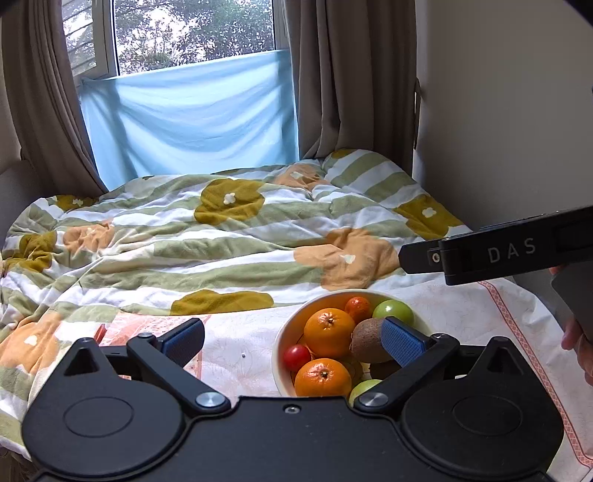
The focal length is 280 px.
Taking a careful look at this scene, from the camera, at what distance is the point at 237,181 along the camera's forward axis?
1.00m

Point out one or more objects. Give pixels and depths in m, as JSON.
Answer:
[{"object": "kiwi", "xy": [367, 340], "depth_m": 0.265}, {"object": "small mandarin", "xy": [357, 307], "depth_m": 0.337}, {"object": "red tomato", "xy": [296, 357], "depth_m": 0.296}, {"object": "white bowl", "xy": [278, 345], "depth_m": 0.308}, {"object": "flowered quilt", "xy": [222, 230], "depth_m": 0.872}, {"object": "wall", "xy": [500, 111], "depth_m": 0.678}]

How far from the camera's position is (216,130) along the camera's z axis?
1.32m

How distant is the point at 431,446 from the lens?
0.138 feet

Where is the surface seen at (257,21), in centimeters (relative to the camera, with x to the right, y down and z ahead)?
(-17.8, -121.2, 102.7)

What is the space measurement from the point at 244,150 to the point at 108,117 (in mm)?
827

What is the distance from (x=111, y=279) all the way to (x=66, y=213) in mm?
610

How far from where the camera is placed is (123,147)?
4.118 ft

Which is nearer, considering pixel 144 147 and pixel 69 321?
pixel 69 321

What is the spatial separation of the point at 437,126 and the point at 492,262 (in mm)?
1308

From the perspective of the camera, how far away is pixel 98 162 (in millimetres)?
1219

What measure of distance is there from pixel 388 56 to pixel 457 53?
1.145 feet

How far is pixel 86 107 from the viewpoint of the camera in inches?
40.45

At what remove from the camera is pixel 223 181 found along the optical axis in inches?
39.98

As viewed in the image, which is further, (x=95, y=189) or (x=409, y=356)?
(x=95, y=189)

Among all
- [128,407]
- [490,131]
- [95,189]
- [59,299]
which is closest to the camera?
[128,407]

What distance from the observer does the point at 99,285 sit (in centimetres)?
71.9

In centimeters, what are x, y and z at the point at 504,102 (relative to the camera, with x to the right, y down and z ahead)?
(75.7, -55.1, 64.3)
